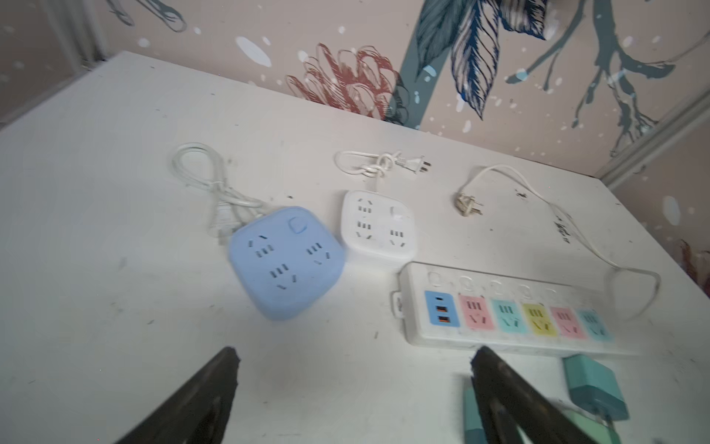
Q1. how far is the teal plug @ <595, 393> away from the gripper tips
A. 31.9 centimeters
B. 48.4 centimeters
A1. A

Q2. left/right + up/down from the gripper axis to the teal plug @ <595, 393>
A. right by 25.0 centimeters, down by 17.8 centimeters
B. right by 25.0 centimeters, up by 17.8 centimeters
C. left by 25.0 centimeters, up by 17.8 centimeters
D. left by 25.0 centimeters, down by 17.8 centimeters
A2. A

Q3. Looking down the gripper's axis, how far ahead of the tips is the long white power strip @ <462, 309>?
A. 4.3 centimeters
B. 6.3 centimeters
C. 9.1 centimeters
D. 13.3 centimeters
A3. D

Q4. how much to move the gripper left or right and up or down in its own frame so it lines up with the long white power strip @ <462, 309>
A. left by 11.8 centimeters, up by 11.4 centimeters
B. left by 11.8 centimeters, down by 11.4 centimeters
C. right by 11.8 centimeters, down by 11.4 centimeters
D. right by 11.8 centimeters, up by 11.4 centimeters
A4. C

